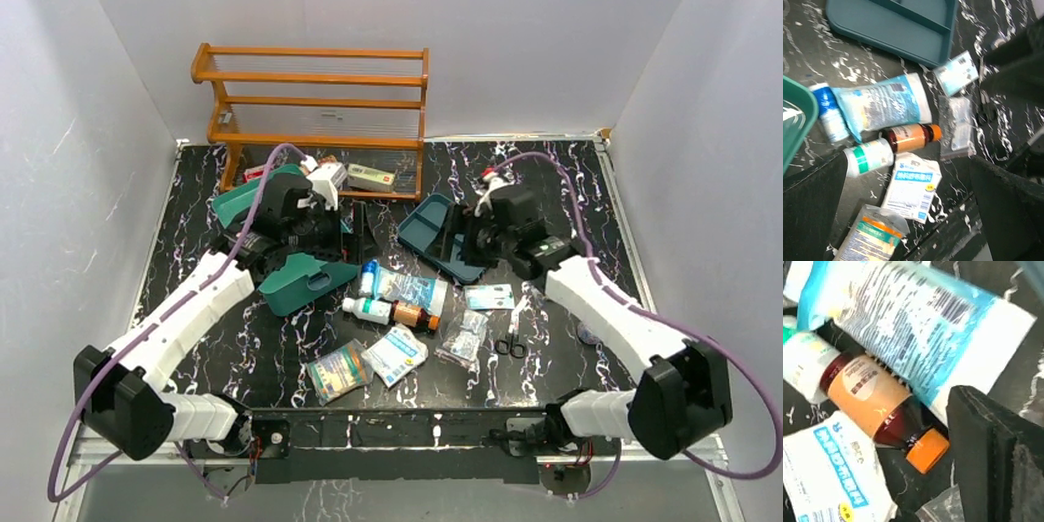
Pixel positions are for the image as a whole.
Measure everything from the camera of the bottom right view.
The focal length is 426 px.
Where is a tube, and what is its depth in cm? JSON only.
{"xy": [918, 315], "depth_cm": 29.0}
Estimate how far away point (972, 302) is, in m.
0.28
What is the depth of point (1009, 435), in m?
0.10
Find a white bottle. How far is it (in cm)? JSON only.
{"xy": [787, 354], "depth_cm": 32.6}
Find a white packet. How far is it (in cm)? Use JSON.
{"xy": [834, 487], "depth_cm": 34.9}
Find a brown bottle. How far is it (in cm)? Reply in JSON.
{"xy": [869, 399], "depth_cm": 29.3}
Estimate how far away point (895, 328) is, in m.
0.30
